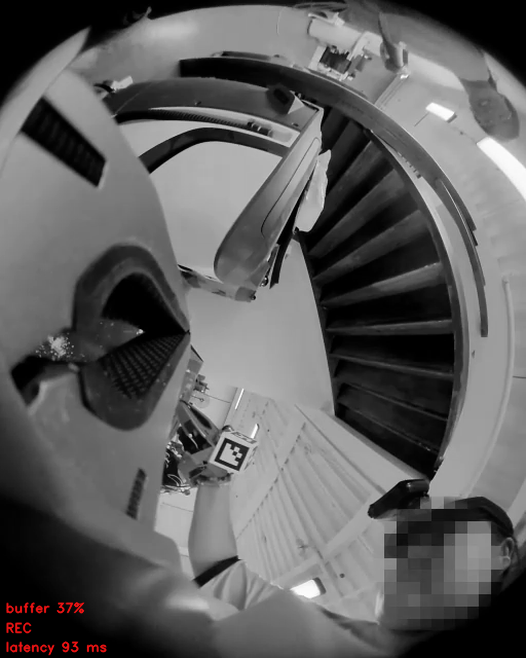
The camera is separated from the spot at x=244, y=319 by 1.53 m.
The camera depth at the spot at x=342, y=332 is 1.41 m.
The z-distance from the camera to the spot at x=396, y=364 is 0.83 m.
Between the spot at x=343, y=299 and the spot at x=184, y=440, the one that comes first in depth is the spot at x=184, y=440.
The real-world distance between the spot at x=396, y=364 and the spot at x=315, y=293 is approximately 1.04 m.
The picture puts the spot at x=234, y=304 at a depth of 1.52 m.
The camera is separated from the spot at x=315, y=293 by 1.60 m.
